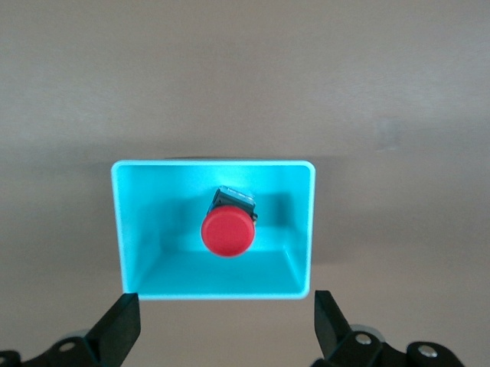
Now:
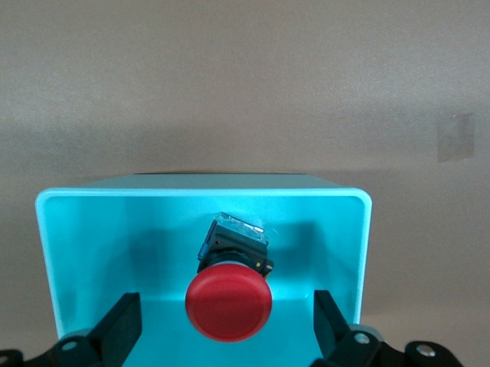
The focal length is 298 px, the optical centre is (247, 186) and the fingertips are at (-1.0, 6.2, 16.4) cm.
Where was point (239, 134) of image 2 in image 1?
[235, 130]
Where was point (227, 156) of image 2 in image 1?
[227, 146]
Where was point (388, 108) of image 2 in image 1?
[338, 113]
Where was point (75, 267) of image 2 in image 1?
[129, 215]
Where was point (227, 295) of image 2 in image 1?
[227, 226]
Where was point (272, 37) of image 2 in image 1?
[257, 65]
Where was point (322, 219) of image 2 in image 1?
[290, 190]
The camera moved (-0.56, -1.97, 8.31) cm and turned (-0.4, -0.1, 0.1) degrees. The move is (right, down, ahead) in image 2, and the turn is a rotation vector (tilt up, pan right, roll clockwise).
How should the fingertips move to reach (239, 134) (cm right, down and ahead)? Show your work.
In image 1: (235, 130)
Lens distortion: small
With the camera's turn undone = (235, 130) rotated by (0.4, 0.1, -0.1) degrees = (235, 128)
Parallax in y = 128 - 134 = -6 px, too small to triangulate
Depth by eye ≈ 18.8 cm
Right of the camera = (x - centre x) · depth / focal length = (239 - 247) · 18.8 / 298 = -0.5 cm
Down from the camera = (y - centre y) · depth / focal length = (134 - 186) · 18.8 / 298 = -3.3 cm
From the fingertips = (right, down, depth) - fingertips = (-0.5, -3.3, 18.8) - (-1.0, 6.2, 16.4) = (0.5, -9.5, 2.4) cm
Between the fingers? no
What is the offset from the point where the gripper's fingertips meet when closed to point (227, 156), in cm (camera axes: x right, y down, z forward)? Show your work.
In image 1: (227, 146)
Lens distortion: small
With the camera's turn undone = (227, 146) rotated by (0.4, 0.1, -0.1) degrees = (227, 144)
Parallax in y = 144 - 156 = -12 px
Pixels from centre = 144 - 186 = -42 px
Depth = (focal length · move down - pixels from centre · move ahead) / parallax = (298 · (-1.97) - (-42) · 8.31) / (-12) = (-587.06 - (-349.02)) / (-12) = -238.04 / (-12) = 19.8 cm
Right of the camera = (x - centre x) · depth / focal length = (227 - 247) · 19.8 / 298 = -1.3 cm
Down from the camera = (y - centre y) · depth / focal length = (156 - 186) · 19.8 / 298 = -2.0 cm
From the fingertips = (right, down, depth) - fingertips = (-1.3, -2.0, 19.8) - (-1.0, 6.2, 16.4) = (-0.3, -8.2, 3.4) cm
Between the fingers? no
